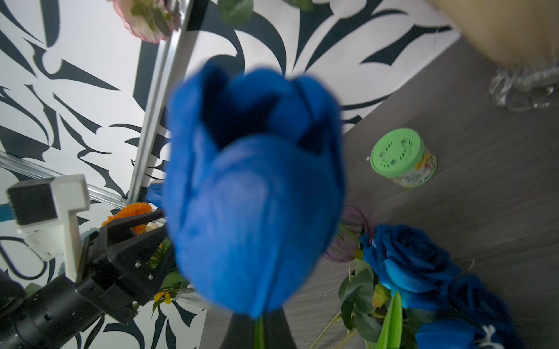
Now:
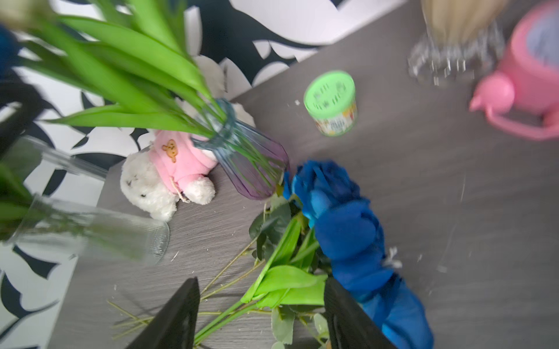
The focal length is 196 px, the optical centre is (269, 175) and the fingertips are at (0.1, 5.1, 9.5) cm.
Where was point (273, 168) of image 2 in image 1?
[352, 230]
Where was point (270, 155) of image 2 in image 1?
[345, 220]
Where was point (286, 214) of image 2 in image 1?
[368, 281]
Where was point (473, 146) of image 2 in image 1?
out of view
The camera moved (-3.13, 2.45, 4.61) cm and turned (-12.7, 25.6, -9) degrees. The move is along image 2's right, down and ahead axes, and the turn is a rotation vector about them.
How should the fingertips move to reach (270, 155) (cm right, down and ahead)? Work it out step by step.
Same point in image 1: (345, 220)
Lens distortion: small, but non-square pixels can throw off triangulation
Depth ≈ 25.2 cm
Right of the camera = (x - centre x) × depth / focal length = (270 - 269) × 25.2 / 196 = 0.1 cm
Down from the camera = (y - centre y) × depth / focal length = (155 - 175) × 25.2 / 196 = -2.6 cm
From the fingertips = (right, down, depth) - fingertips = (0.1, -2.6, 25.2) - (0.1, 5.1, 9.5) = (0.0, -7.7, 15.7) cm
Would the fingertips close on that exact spot? no
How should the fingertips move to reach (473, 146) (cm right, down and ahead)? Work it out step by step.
Same point in image 1: out of view, so can't triangulate
Depth ≈ 20.9 cm
Right of the camera ≈ 21.9 cm
Down from the camera ≈ -2.9 cm
From the fingertips = (right, down, depth) - fingertips = (21.9, -2.9, 20.9) - (0.1, 5.1, 9.5) = (21.8, -8.0, 11.4) cm
Would the fingertips close on that exact spot? no
